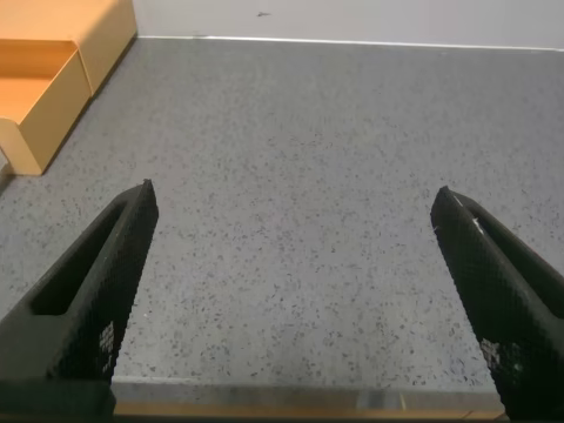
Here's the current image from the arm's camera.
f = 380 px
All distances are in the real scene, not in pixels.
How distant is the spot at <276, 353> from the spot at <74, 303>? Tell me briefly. Straight line: 211 mm.
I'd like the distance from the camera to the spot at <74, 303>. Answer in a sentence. The depth is 74 mm.
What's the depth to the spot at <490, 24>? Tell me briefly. Roughly 625 mm.
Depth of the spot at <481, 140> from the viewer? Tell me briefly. Approximately 461 mm.
